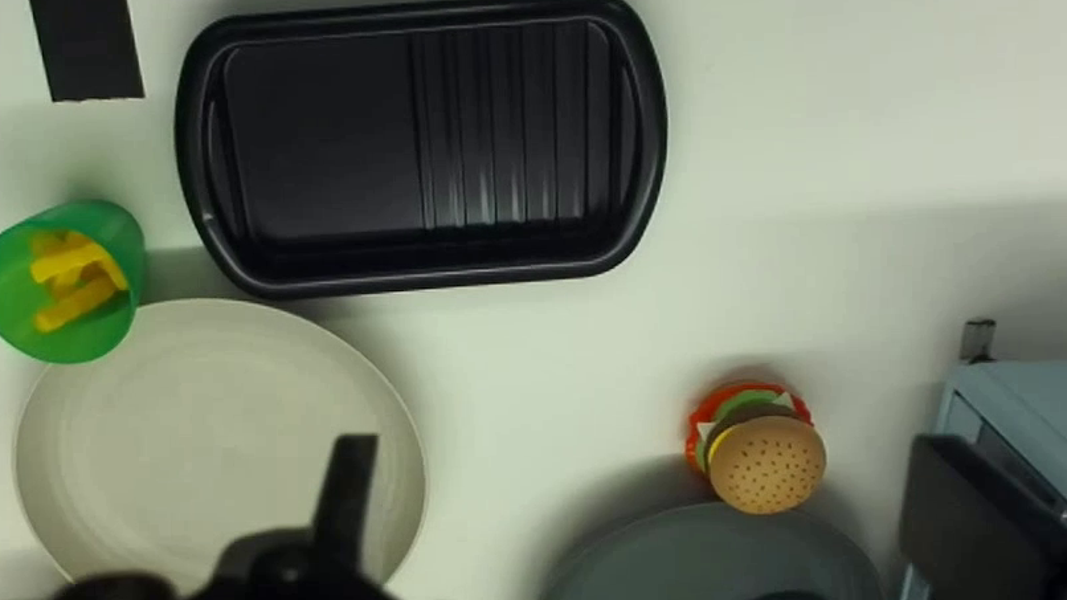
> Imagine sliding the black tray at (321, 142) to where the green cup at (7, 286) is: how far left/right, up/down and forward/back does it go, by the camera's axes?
left 15.7 centimeters, down 8.0 centimeters, back 2.9 centimeters
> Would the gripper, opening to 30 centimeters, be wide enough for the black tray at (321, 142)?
yes
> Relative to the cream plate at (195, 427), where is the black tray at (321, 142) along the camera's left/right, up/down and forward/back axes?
right 9.0 centimeters, up 16.2 centimeters, back 8.2 centimeters
